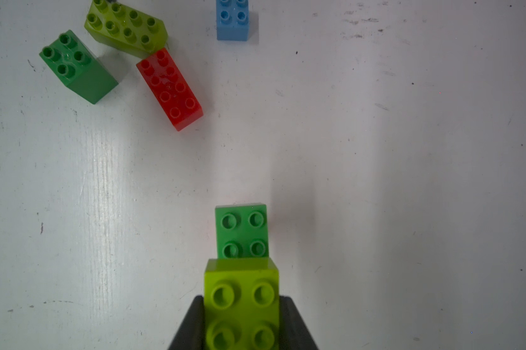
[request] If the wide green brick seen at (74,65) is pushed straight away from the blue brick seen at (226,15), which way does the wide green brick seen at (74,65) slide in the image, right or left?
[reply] left
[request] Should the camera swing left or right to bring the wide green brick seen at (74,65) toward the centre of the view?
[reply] left
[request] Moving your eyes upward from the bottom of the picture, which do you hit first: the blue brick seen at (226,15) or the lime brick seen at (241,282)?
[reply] the lime brick
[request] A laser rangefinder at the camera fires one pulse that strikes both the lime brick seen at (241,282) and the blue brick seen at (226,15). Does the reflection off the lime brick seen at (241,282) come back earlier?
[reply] yes
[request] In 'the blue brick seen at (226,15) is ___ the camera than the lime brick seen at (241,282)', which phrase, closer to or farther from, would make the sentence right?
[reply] farther from
